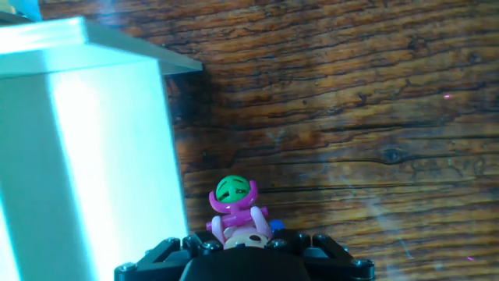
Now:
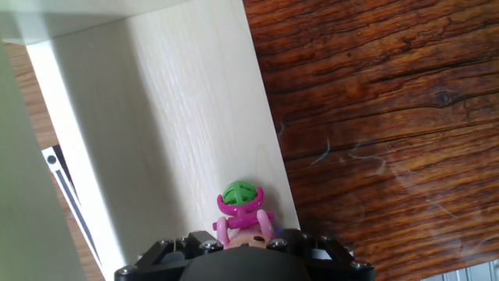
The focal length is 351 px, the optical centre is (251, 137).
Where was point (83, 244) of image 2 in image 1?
hidden
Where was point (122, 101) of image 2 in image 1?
[35, 150]
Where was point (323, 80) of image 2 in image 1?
[278, 122]
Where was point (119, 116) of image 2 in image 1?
[31, 163]
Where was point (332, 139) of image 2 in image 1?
[280, 180]
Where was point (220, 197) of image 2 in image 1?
moved
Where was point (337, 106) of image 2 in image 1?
[288, 149]
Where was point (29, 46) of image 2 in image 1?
out of view
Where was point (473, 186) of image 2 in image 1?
[411, 244]
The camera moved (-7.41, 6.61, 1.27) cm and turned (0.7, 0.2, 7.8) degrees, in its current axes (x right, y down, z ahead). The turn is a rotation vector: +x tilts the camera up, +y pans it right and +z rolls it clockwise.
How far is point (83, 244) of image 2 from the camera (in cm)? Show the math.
Match in image 1: hidden, so can't triangulate
Depth ≈ 58.5 cm
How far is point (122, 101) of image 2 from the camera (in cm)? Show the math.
Match in image 1: (35, 150)
Lens distortion: small
Corrected for the turn = (35, 150) rotated by (-0.7, -0.2, -7.8) degrees = (37, 184)
Parallax in x = 37 - 122 = -85 px
Pixels from centre = 37 - 251 = -214 px
Depth = (focal length × move right - pixels from centre × move ahead) / parallax = (351 × (-7.41) - (-214) × 1.27) / (-85) = (-2600.91 - (-271.78)) / (-85) = -2329.13 / (-85) = 27.4 cm
